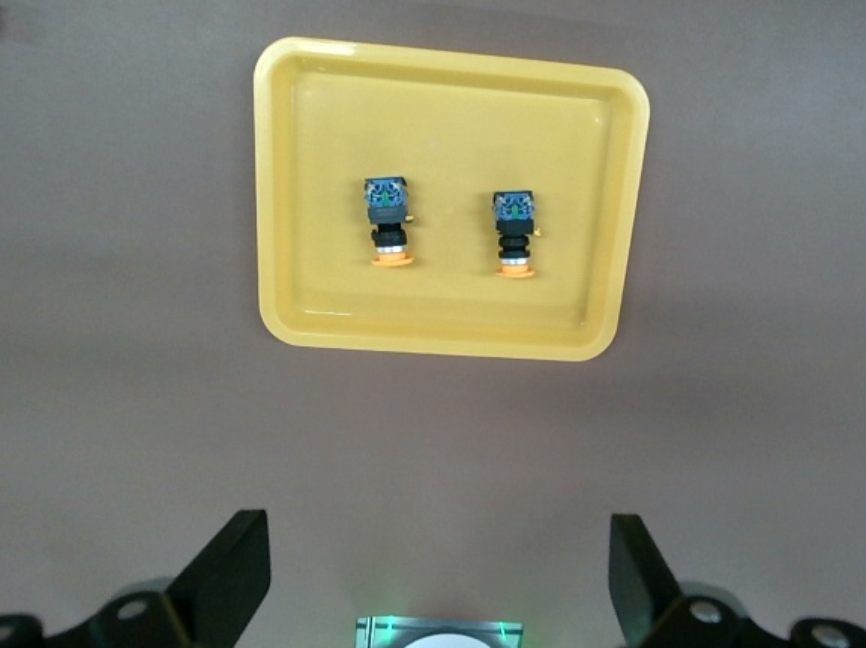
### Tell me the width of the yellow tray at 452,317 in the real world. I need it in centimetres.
33.6

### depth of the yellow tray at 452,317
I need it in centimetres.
56.8

